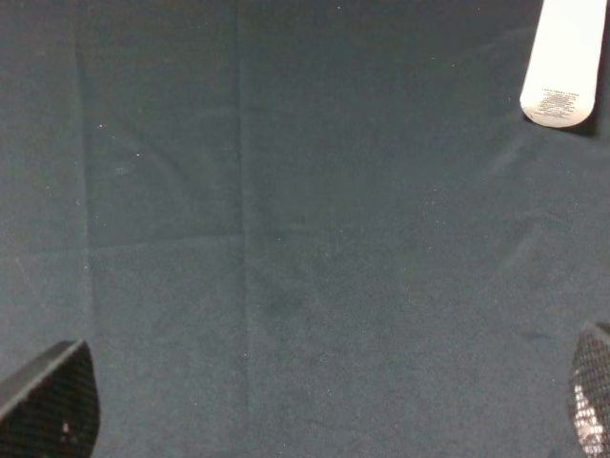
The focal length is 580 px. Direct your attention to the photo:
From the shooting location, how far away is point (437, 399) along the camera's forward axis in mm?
344

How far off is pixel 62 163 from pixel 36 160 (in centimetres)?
1.8

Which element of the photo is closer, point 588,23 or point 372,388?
point 372,388

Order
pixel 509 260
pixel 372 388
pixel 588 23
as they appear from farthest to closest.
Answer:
1. pixel 588 23
2. pixel 509 260
3. pixel 372 388

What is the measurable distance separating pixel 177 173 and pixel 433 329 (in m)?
0.208

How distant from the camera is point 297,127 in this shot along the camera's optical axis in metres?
0.439

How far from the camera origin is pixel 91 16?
48.6 cm

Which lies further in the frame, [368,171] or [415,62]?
[415,62]

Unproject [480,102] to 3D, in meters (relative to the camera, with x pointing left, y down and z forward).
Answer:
(-0.133, -0.101, 0.453)

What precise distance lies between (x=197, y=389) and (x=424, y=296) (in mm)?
153

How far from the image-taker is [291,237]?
0.394 meters

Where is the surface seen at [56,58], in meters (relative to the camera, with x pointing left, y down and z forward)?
(0.201, -0.138, 0.463)

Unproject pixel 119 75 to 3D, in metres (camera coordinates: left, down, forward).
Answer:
(0.149, -0.123, 0.457)

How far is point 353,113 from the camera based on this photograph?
0.446 m

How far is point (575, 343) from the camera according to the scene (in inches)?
14.24

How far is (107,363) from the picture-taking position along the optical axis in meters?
0.350

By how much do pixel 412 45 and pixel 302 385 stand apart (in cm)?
29.4

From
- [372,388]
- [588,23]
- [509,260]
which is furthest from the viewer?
[588,23]

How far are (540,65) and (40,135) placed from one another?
37.0 centimetres

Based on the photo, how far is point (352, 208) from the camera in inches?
15.98

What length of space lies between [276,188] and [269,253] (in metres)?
0.052

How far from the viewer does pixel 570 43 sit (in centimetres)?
43.5
